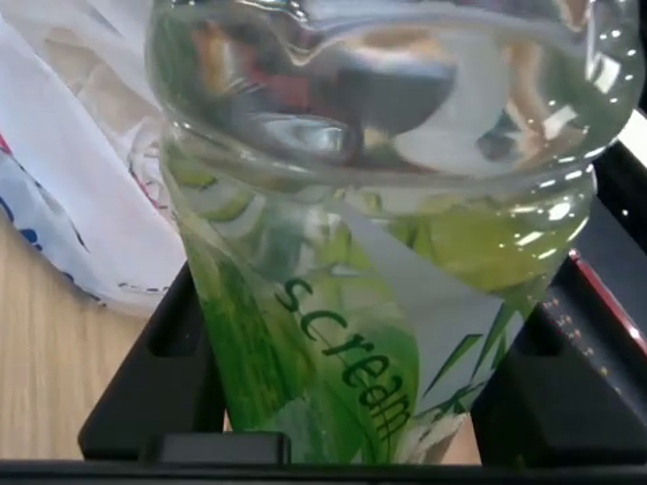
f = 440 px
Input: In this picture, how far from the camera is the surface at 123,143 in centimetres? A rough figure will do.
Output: 36 cm
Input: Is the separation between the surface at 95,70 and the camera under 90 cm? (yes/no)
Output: Yes
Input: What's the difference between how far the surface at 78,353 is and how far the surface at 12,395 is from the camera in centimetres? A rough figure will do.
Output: 4 cm
